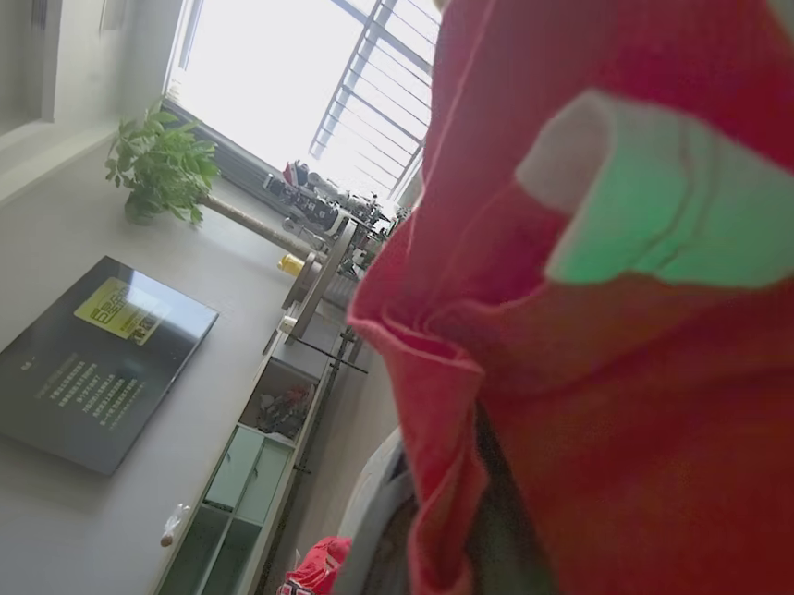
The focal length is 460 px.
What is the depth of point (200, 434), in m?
2.29
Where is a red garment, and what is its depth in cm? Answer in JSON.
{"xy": [307, 588], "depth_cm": 42.3}
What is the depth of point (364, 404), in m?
2.07
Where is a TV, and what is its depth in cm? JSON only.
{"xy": [68, 391], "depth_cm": 206.5}
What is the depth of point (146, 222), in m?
2.76
